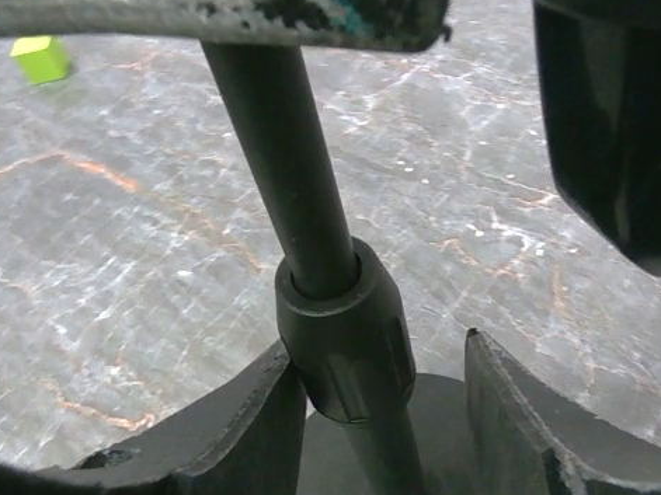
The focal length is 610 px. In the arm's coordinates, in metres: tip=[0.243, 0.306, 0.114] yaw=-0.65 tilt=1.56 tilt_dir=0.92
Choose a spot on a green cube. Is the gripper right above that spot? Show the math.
Green cube: at (38, 52)
Going straight down, the gripper lands at: (386, 343)
Error right in the picture ≈ -0.257 m
Error up in the picture ≈ 0.306 m
Picture right, in the arm's axes = (cos(yaw), sin(yaw)) = (cos(-0.65), sin(-0.65)) = (0.796, -0.605)
Picture up, in the arm's axes = (-sin(yaw), cos(yaw)) = (0.605, 0.796)
Move = error right * picture right + error up * picture up = -0.257 * (0.796, -0.605) + 0.306 * (0.605, 0.796) = (-0.019, 0.399) m
Goal = tip + move = (0.243, 0.306) + (-0.019, 0.399) = (0.224, 0.705) m
Length of the move = sqrt((-0.019)^2 + 0.399^2) = 0.399 m
Lined up (within 0.02 m)? 0.399 >= 0.02, so no
